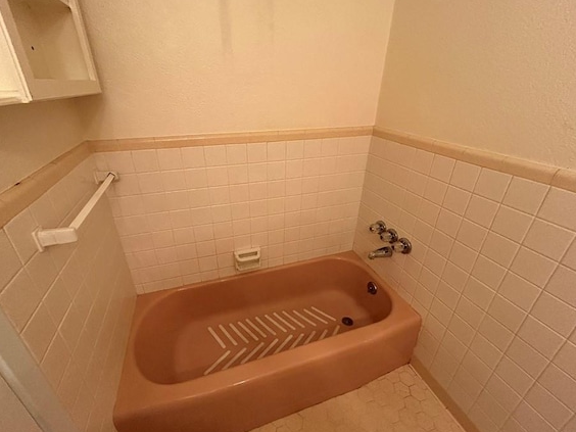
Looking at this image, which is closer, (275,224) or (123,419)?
(123,419)

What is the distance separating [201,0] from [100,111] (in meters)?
0.55

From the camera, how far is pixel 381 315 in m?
1.45

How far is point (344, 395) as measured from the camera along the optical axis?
1.23 metres

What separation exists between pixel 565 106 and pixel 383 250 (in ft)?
2.63

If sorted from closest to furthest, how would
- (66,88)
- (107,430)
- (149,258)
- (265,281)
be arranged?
(66,88)
(107,430)
(149,258)
(265,281)

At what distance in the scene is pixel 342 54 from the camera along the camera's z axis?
1181mm

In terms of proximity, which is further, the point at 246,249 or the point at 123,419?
the point at 246,249

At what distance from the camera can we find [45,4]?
28.1 inches

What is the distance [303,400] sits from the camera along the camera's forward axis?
114cm

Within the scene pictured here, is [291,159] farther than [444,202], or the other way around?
[291,159]

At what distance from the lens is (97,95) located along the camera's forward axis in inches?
37.2

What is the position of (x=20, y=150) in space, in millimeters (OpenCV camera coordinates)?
(-616, -150, 578)

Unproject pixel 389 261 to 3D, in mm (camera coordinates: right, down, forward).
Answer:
(524, 239, 1399)

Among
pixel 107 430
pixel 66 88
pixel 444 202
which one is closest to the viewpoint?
pixel 66 88

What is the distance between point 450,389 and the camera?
116 cm

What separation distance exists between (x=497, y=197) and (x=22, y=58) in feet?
4.07

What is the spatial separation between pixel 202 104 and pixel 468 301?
1289 mm

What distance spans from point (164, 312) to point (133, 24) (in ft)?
4.08

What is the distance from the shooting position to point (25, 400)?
1.56 feet

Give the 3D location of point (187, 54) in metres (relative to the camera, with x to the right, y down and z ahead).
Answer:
(-0.38, -0.61, 0.98)

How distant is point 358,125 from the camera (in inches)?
53.7

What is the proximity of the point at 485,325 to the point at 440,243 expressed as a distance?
1.03 feet
